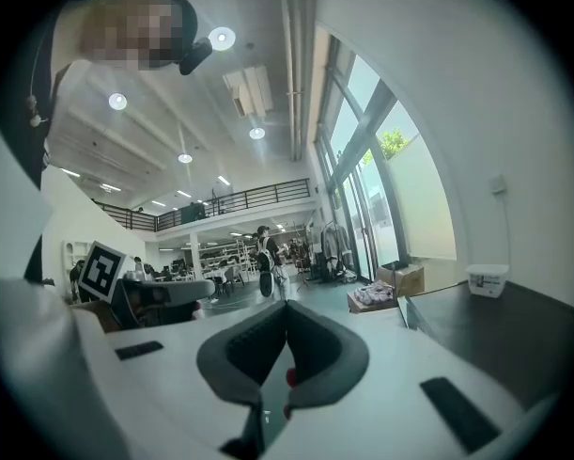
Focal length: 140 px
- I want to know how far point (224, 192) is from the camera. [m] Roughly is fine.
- approx. 5.33 m
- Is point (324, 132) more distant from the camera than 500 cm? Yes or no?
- no
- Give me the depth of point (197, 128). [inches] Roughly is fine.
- approx. 142 in
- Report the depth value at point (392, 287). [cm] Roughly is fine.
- approx. 113 cm
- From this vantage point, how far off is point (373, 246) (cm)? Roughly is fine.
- approx. 224 cm
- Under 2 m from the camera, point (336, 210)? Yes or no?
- no
